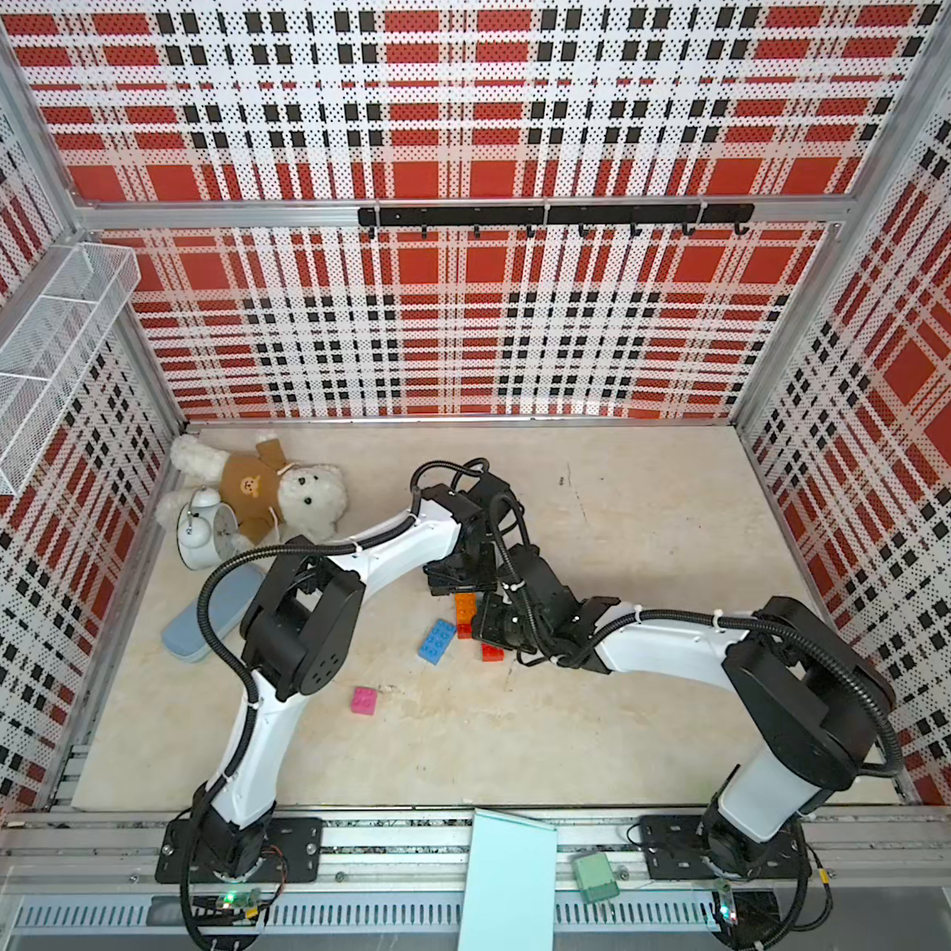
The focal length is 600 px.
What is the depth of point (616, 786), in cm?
80.3
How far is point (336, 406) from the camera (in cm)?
127.2
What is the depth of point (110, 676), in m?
0.92
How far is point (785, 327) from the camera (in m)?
1.07
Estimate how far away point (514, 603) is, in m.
0.74
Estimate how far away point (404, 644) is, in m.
0.93
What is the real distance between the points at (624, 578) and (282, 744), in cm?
62.6
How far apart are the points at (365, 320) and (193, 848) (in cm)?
85.5
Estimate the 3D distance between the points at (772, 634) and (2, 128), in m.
1.09
